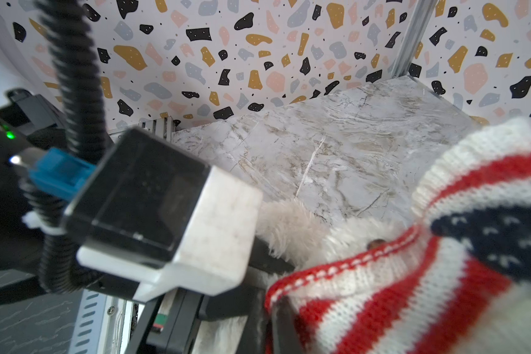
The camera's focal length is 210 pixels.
[request] In the eye-in-hand camera, how far vertically is the striped sweater at x=469, y=253 from the gripper's approach line? Use cm. Reply in plain English.
[reply] Just 4.3 cm up.
[request] Left or right: where is the striped sweater at x=469, y=253 relative to the jaws? Reply in plain English.
[reply] For the striped sweater at x=469, y=253, it's right.
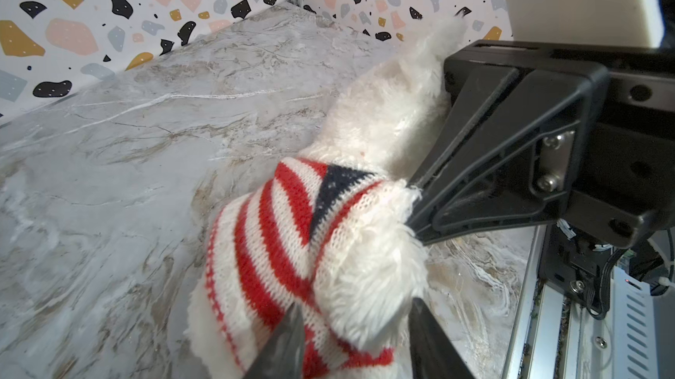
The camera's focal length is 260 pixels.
[request] In the eye-in-hand camera, how far vertically is the striped knit at x=274, y=229 from the gripper's approach line? Use cm. Reply in plain English.
[reply] Just 1.7 cm up.
[request] Left or right: where is the striped knit at x=274, y=229 relative to the jaws? Reply in plain English.
[reply] For the striped knit at x=274, y=229, it's left.
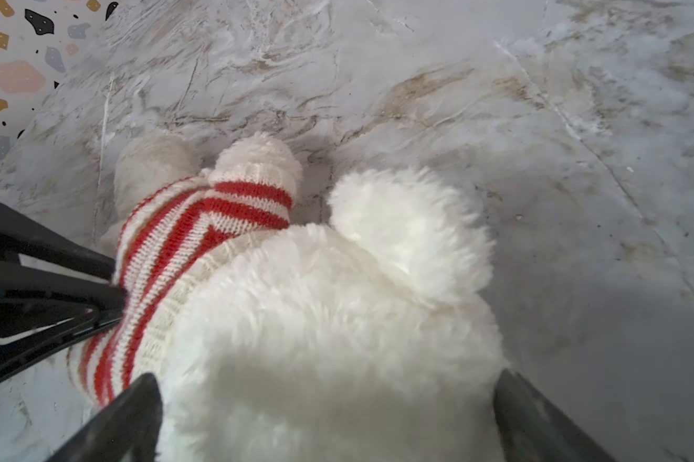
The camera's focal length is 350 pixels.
[request] Left or right: where is the red-and-white striped knitted sweater at x=194, y=214 relative to the jaws? Reply in plain English.
[reply] For the red-and-white striped knitted sweater at x=194, y=214, it's left.
